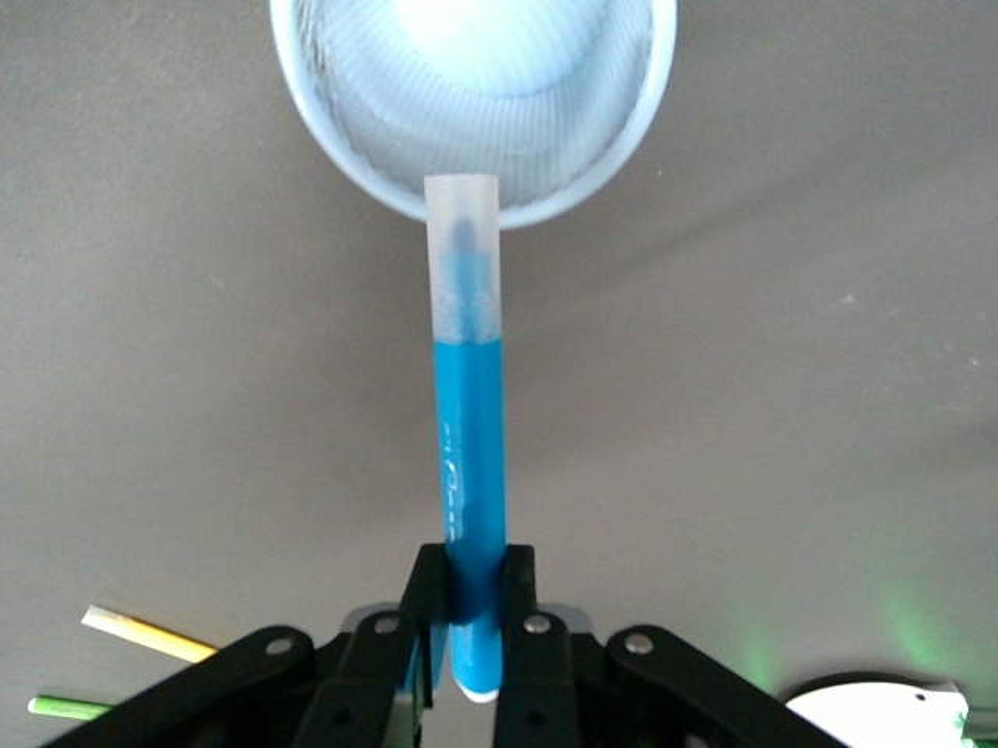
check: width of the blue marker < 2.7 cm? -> yes
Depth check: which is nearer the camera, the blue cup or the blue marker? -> the blue marker
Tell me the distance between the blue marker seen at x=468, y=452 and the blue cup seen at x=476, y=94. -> approximately 15.1 cm
